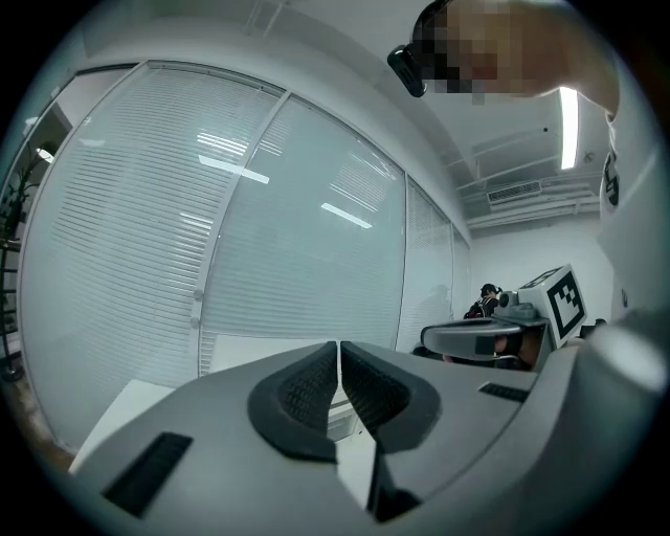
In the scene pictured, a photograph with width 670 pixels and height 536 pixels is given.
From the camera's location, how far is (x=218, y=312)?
1.513 ft

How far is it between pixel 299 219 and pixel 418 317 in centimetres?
106.7

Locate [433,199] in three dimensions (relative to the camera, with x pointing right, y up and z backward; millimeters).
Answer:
(1047, 709, -1430)

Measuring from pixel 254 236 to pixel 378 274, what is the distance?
2.151 feet

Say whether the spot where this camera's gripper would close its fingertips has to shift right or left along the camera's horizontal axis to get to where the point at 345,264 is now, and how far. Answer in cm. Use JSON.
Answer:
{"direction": "right", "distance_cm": 4.8}

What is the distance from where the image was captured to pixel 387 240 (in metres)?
0.944

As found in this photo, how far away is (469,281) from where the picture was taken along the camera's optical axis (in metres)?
2.071

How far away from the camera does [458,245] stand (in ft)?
5.840

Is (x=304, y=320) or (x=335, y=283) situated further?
(x=335, y=283)

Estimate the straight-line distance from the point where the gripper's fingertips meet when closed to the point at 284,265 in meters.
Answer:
0.538

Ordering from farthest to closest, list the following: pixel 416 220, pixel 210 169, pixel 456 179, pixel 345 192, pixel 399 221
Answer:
pixel 456 179 > pixel 416 220 > pixel 399 221 > pixel 345 192 > pixel 210 169

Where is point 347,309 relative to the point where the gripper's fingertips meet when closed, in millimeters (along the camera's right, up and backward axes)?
(52, -154, -634)

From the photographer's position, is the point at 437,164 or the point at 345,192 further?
the point at 437,164

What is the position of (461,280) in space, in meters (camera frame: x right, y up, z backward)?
(1.685, -0.181, -1.769)

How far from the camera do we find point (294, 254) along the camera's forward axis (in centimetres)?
62.8

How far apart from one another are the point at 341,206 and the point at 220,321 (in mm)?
730

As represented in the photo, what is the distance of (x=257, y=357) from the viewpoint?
0.315 metres

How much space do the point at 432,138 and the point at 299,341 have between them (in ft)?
9.104

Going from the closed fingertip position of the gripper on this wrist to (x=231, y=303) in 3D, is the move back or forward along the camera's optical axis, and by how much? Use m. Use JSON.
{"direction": "forward", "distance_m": 0.380}

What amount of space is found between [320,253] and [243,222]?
34.0 centimetres

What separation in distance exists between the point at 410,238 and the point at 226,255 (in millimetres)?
1128

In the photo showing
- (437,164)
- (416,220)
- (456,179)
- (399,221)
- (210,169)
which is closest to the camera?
(210,169)

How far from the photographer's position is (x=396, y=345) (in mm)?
921

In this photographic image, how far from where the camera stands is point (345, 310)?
740 mm

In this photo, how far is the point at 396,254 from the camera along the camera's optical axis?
3.208 ft

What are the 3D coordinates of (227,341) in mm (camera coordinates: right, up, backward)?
(-271, -192, -333)
